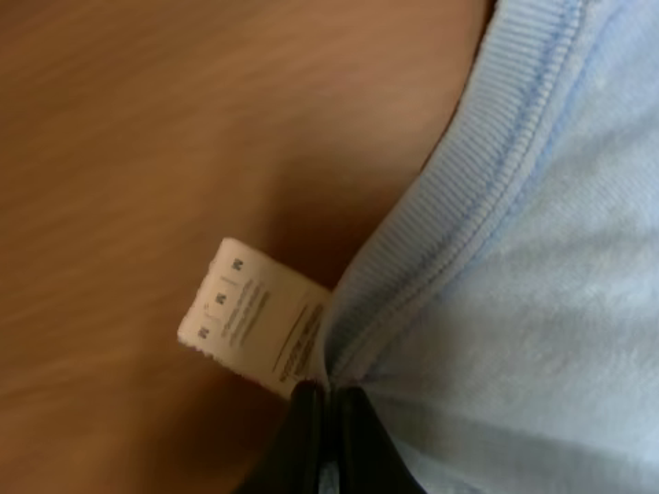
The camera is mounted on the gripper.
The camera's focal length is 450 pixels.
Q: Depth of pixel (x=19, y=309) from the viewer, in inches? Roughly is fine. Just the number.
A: 4
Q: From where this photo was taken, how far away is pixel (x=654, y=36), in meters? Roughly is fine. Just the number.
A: 0.09
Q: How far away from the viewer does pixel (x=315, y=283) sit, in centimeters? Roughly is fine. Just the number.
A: 10
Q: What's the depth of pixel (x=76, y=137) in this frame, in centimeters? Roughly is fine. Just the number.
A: 10
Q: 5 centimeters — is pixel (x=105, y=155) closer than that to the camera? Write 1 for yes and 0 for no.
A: 0
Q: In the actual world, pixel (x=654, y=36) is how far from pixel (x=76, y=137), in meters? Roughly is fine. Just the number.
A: 0.13
